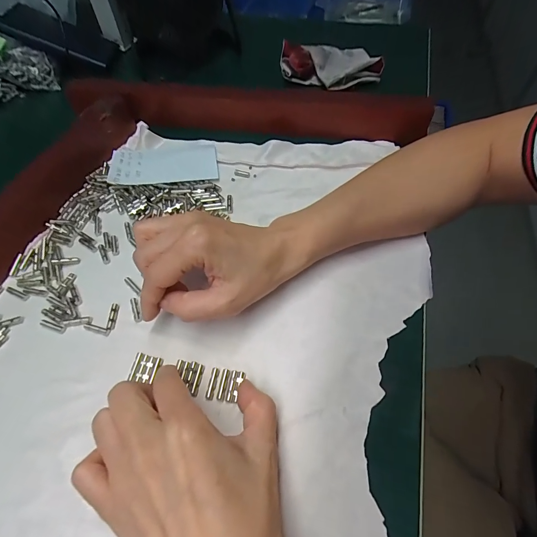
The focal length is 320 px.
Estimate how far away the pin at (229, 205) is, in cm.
30.8
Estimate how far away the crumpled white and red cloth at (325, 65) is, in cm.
41.4
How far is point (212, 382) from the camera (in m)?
0.218
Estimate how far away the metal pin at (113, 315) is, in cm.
25.1
